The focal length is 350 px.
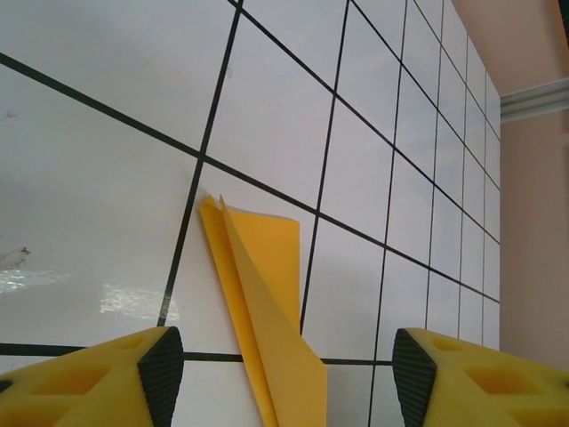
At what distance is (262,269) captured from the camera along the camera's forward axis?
0.21m

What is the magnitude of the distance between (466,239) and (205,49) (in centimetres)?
43.3

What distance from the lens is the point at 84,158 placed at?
14.5 centimetres

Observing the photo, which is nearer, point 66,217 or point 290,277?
point 66,217

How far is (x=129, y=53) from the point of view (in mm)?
162

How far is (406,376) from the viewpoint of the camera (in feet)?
0.28

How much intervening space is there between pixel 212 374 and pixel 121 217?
0.09 m

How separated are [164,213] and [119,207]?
0.02 metres

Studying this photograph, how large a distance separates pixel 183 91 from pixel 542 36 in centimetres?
64.7

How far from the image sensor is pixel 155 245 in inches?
6.48

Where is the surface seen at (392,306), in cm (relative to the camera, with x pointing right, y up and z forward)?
(10.1, -8.3, 32.2)

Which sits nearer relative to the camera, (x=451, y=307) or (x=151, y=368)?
(x=151, y=368)

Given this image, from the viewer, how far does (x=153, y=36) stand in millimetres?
171

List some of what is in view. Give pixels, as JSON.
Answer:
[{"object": "paper plane", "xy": [268, 294]}]

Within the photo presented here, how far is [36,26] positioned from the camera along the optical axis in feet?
0.45

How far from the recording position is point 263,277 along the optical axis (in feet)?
0.69

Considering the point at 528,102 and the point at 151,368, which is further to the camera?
the point at 528,102

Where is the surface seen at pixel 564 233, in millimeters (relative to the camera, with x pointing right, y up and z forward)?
(485, -31, 598)
